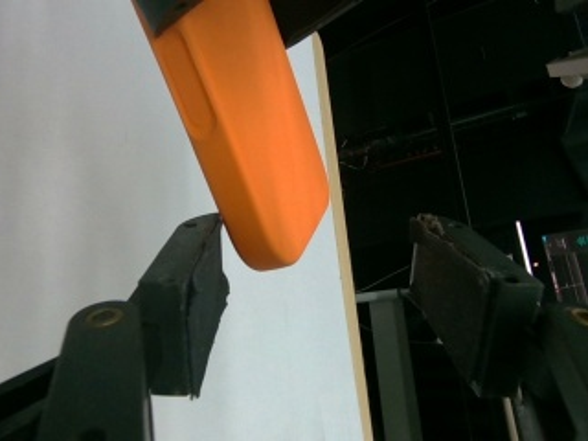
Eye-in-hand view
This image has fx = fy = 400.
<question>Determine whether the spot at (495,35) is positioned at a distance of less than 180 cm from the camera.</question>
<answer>yes</answer>
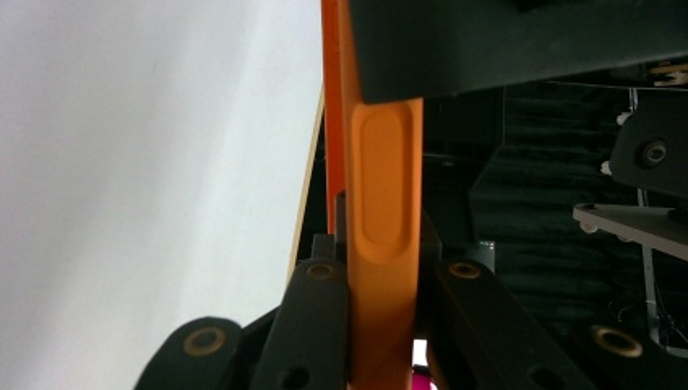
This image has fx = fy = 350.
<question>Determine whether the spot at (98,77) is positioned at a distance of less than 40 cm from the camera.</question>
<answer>yes</answer>
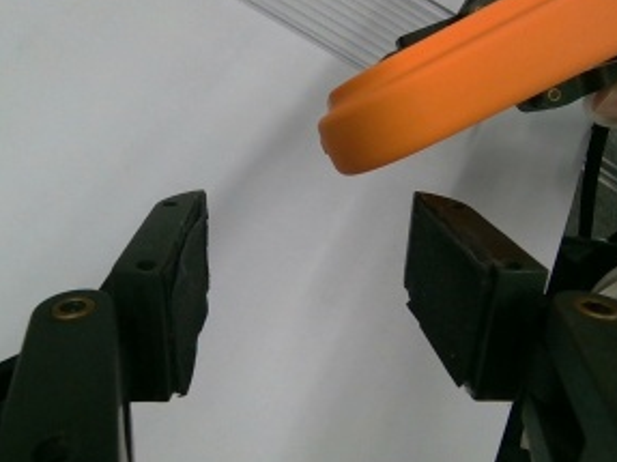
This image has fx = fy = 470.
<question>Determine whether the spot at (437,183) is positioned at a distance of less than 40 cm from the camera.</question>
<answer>yes</answer>
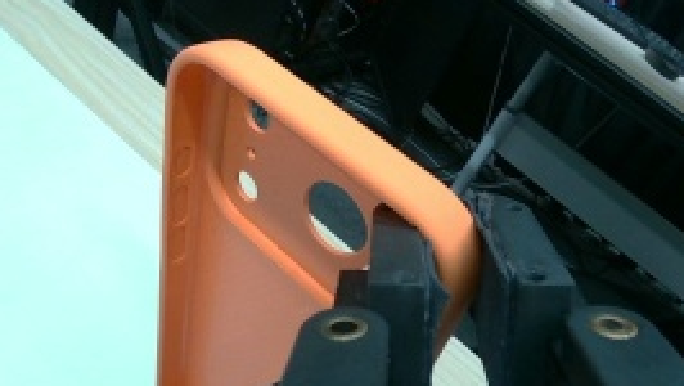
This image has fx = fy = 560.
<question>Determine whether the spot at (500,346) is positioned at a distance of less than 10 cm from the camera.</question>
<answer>yes</answer>
